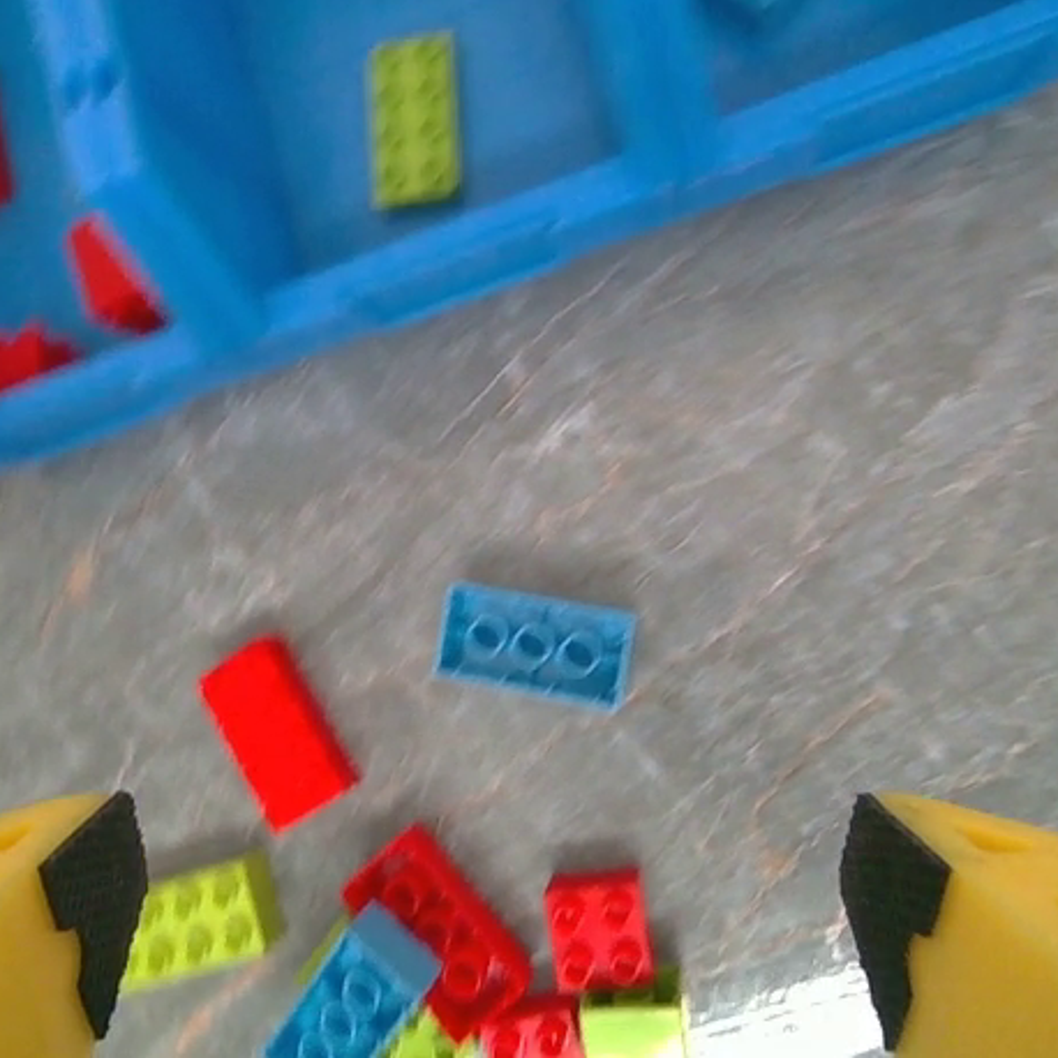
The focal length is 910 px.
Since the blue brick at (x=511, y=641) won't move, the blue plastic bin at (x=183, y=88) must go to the right in the image to meet it.
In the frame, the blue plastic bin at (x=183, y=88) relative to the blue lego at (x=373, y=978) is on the left.
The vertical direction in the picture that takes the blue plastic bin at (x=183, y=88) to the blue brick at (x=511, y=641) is down.
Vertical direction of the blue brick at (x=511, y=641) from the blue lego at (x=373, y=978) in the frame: up
